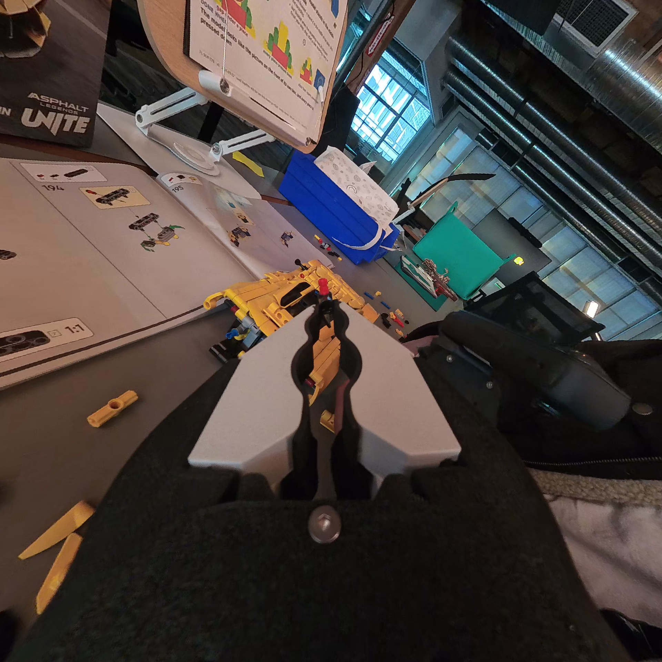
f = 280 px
Looking through the camera, the spot at (583, 53) is about 243 cm away.
The camera's distance to the spot at (525, 389) comes out to 14 cm.
From the lens, the spot at (233, 183) is about 51 cm away.
distance from the spot at (493, 97) to the spot at (525, 389) is roughly 662 cm
From the viewpoint of this photo, the spot at (76, 449) is 14 cm away.
